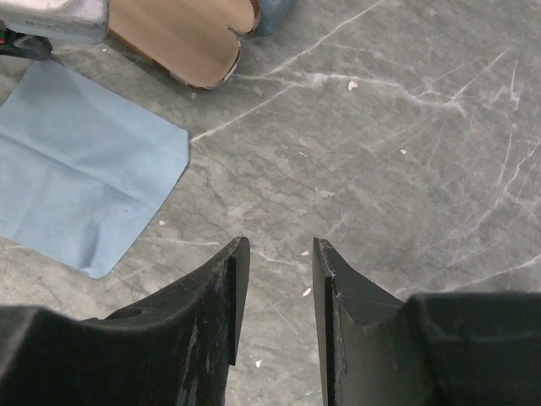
**How far does the limp light-blue cloth at column 65, row 178 sit from the gripper fingertips? No need to be exact.**
216 millimetres

